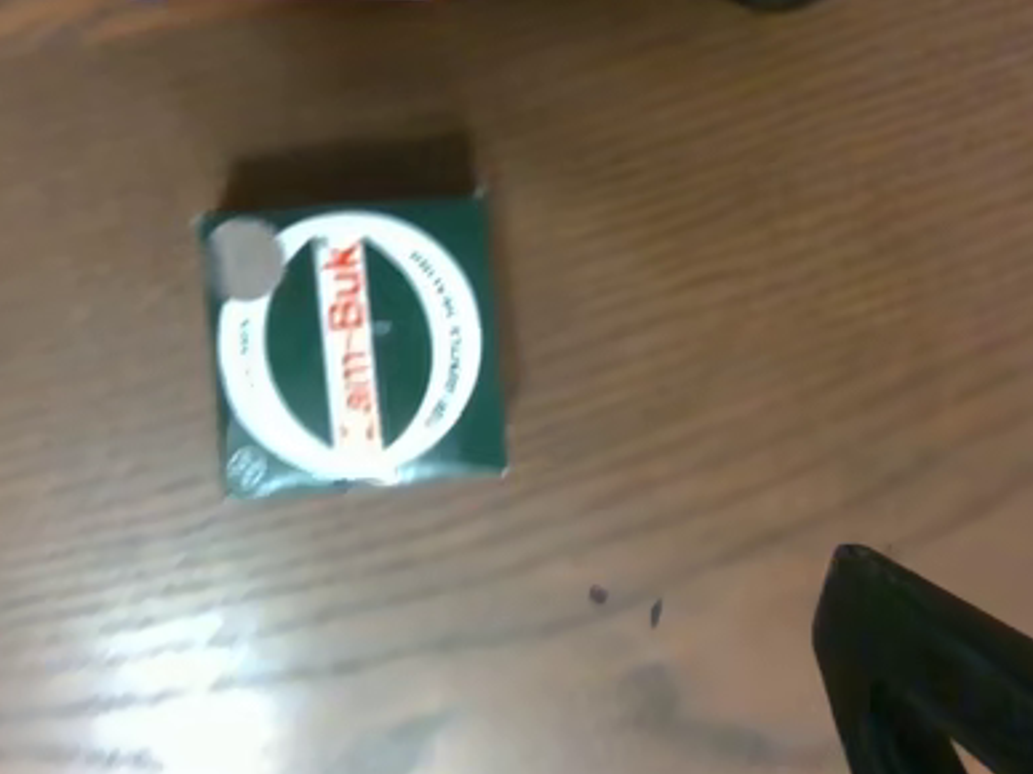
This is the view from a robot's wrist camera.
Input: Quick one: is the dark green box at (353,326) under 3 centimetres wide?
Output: no
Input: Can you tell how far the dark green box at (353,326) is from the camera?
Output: ~18.5 centimetres
